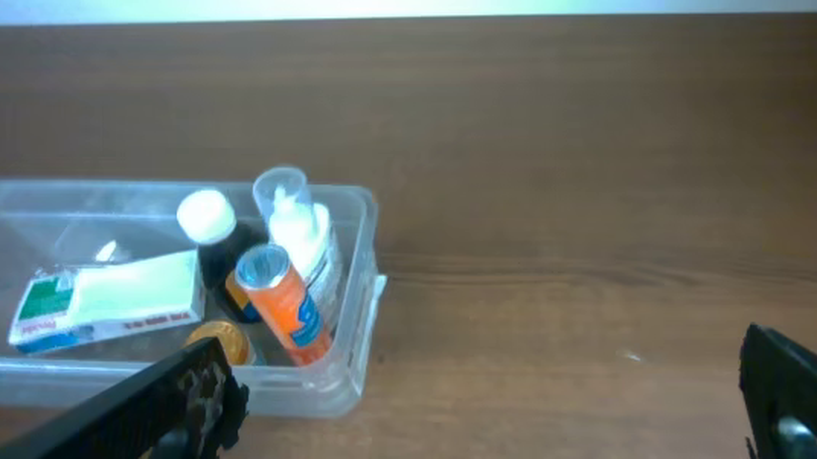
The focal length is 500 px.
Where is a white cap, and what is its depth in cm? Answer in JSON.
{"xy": [206, 215], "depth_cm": 30.5}
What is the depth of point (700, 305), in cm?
38.1
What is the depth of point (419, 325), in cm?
37.6
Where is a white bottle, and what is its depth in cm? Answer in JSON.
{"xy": [297, 217], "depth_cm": 28.7}
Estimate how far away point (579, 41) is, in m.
0.632
